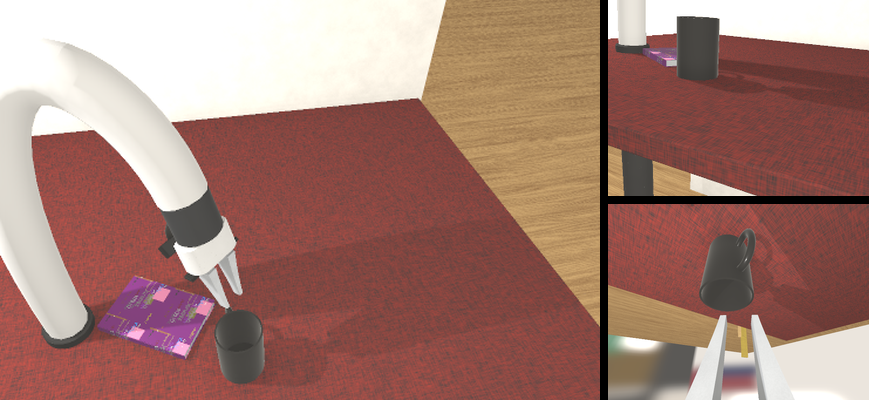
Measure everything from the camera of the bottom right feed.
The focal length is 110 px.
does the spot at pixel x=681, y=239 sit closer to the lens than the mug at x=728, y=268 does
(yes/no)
No
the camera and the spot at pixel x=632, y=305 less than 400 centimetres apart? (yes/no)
Yes
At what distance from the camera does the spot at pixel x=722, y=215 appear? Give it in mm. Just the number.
172
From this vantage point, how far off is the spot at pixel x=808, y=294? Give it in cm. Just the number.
34.2
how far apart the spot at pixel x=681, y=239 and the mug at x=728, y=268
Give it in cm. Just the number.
13.0
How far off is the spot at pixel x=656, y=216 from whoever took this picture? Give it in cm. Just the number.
17.0
